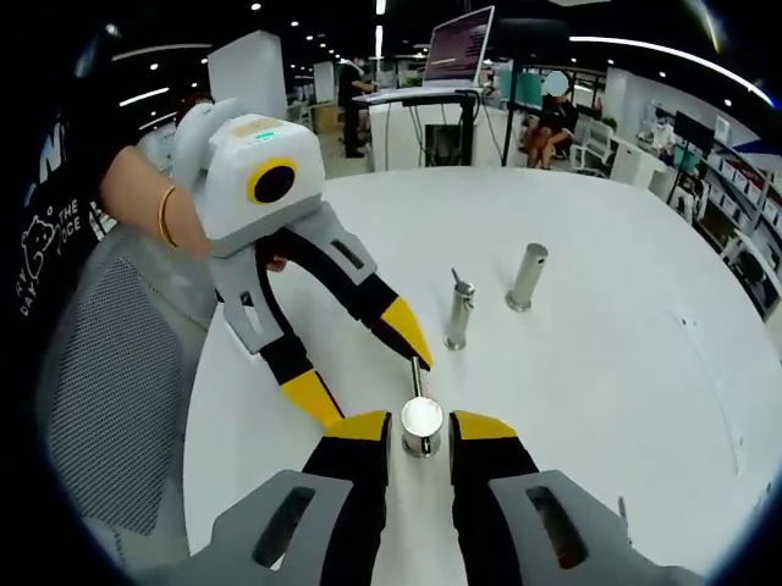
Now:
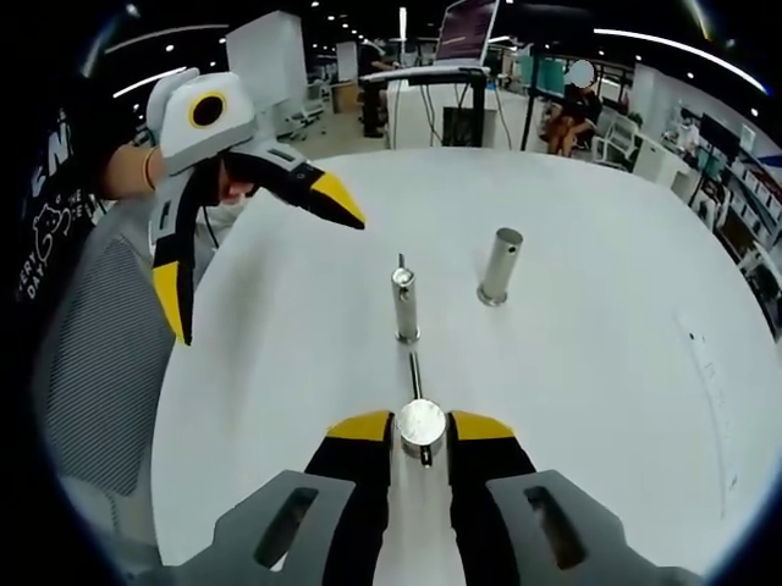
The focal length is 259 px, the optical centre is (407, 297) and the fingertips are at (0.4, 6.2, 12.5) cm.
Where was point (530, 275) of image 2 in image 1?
[545, 282]
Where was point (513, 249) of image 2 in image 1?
[542, 261]
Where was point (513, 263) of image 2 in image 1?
[540, 273]
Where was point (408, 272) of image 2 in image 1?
[469, 285]
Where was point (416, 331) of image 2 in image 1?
[464, 337]
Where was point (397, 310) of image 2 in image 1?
[452, 318]
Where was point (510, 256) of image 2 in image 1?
[538, 267]
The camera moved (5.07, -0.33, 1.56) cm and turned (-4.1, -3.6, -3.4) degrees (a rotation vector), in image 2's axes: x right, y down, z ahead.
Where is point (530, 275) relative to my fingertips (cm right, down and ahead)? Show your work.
Same point in image 1: (545, 282)
Lens distortion: too large to triangulate
Depth by eye ~ 23.2 cm
Right of the camera ~ 12.0 cm
Down from the camera ~ -2.2 cm
From the fingertips = (right, down, depth) - fingertips = (12.0, -2.2, 23.2) - (0.4, 6.2, 12.5) = (11.6, -8.4, 10.7) cm
Would closing now pinch that exact spot? no
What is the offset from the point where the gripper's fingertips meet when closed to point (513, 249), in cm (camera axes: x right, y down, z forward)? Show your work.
Same point in image 1: (542, 261)
Lens distortion: too large to triangulate
Depth by eye ~ 16.8 cm
Right of the camera ~ 7.4 cm
Down from the camera ~ -3.4 cm
From the fingertips = (right, down, depth) - fingertips = (7.4, -3.4, 16.8) - (0.4, 6.2, 12.5) = (7.0, -9.6, 4.3) cm
Would closing now pinch that exact spot? no
